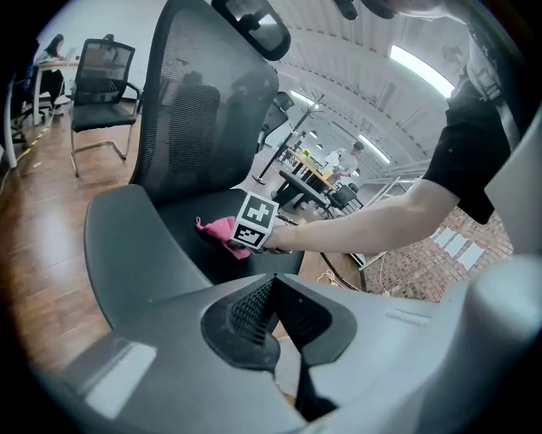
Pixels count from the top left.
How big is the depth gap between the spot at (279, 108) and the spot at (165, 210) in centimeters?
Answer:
82.9 cm
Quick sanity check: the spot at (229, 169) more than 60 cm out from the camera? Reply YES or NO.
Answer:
NO
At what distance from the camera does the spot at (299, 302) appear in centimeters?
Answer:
7.6 cm
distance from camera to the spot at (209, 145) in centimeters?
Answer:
30.2 cm
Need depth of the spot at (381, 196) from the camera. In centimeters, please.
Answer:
228.3 cm
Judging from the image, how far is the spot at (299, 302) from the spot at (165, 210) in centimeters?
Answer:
38.7 cm
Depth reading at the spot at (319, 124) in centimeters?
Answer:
393.9 cm
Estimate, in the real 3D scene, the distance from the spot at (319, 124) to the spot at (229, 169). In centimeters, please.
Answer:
508.6 cm
